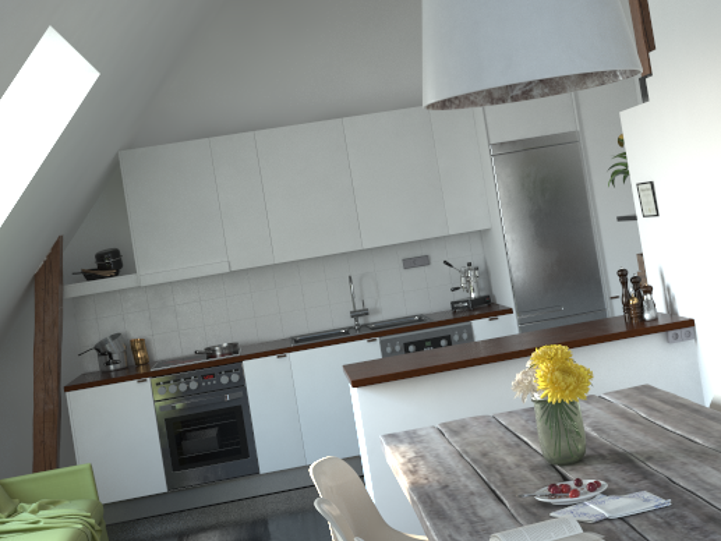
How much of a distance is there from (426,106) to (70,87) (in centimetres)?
295

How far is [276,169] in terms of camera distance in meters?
8.37

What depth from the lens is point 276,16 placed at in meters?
8.80

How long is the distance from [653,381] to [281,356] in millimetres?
2883

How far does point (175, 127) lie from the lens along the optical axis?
28.8 ft

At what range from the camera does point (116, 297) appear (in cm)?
877

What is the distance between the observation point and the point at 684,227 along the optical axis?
5.83 m

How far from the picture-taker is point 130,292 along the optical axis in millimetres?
8777

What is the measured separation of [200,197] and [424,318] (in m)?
1.74

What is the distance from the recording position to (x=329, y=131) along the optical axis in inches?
330

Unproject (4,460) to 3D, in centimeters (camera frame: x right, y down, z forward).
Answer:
(-241, 128, 875)

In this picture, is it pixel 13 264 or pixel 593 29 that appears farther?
pixel 13 264

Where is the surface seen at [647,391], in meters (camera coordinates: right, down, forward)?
(1.15, 0.48, 4.92)

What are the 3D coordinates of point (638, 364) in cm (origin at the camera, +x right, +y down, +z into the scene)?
(134, 46, 595)

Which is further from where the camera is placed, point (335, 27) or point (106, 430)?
point (335, 27)

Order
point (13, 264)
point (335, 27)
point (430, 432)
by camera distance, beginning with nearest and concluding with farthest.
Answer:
point (430, 432) → point (13, 264) → point (335, 27)

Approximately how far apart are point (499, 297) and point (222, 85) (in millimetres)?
2468

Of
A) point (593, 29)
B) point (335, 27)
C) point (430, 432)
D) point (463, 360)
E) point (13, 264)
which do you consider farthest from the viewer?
point (335, 27)

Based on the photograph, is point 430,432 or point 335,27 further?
point 335,27

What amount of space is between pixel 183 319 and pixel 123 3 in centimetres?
339

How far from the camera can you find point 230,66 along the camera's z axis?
8786 millimetres

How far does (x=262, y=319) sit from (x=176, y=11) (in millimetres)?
2491

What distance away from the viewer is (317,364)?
814 centimetres
